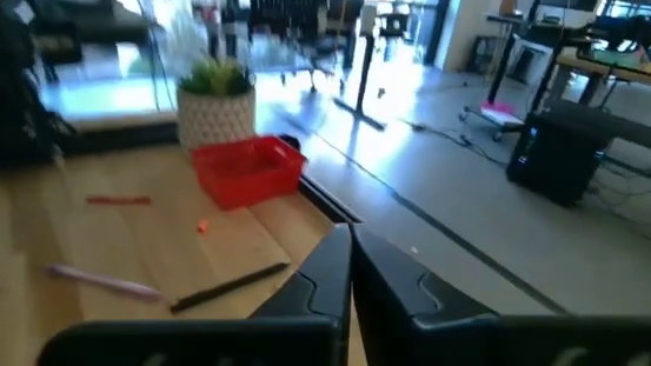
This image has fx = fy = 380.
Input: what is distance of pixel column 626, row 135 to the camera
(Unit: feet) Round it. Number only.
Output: 8
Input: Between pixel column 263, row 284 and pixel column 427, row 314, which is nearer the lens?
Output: pixel column 427, row 314
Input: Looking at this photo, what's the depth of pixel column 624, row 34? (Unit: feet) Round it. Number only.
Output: 9
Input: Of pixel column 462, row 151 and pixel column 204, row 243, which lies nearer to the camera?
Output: pixel column 204, row 243
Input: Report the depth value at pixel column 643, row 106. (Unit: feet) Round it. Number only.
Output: 11
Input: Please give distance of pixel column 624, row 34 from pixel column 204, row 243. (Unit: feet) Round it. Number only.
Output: 11
